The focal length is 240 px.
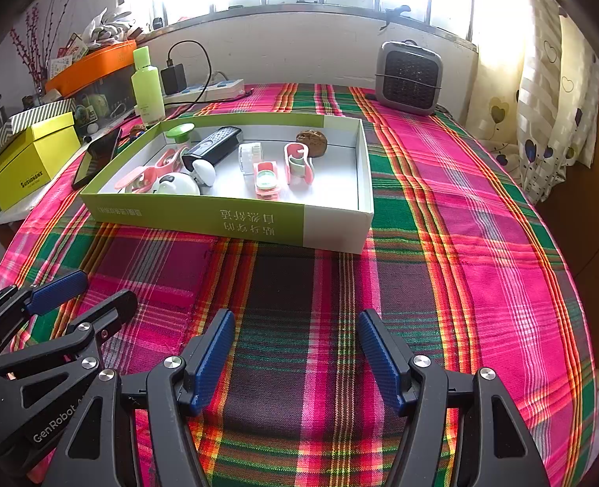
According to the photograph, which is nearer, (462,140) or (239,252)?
(239,252)

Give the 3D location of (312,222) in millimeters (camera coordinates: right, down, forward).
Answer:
(7, -12, 138)

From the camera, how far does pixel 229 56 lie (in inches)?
18.79

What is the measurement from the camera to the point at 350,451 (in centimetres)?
7.9

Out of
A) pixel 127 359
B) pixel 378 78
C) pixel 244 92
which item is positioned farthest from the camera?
pixel 244 92

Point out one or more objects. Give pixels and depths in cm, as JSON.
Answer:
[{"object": "brown walnut", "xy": [312, 140], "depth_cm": 21.2}, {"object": "small grey heater", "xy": [409, 78], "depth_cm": 31.4}]

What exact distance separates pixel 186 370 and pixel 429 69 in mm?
482

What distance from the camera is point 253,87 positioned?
0.458 m

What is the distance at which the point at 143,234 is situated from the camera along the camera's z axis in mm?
164

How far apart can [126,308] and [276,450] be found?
0.371ft

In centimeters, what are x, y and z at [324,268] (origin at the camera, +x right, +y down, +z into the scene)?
(1.5, 1.5, 14.6)

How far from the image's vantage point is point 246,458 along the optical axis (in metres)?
0.076

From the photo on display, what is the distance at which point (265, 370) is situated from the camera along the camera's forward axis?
106 mm

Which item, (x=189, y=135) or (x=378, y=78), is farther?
(x=378, y=78)

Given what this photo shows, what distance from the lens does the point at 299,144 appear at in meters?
0.210

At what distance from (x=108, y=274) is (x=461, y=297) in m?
0.251

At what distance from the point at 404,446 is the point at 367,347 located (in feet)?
0.194

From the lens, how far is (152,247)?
0.156m
